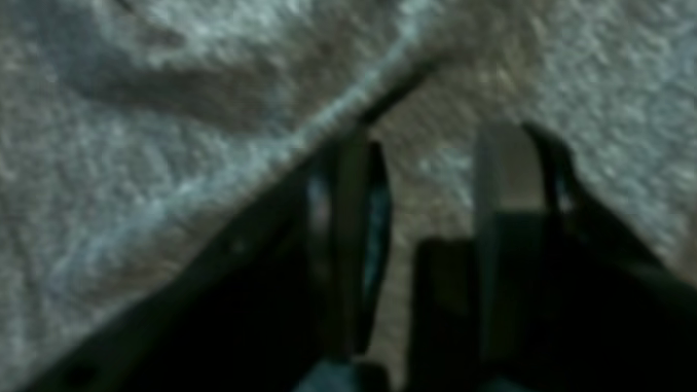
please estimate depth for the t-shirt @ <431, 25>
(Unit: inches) 4.8 inches
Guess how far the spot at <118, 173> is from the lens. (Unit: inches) 5.7 inches
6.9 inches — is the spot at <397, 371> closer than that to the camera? Yes
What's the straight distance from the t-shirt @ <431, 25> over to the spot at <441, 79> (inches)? 0.5 inches
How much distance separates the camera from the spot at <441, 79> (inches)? 4.9 inches
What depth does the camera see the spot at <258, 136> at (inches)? 5.3 inches
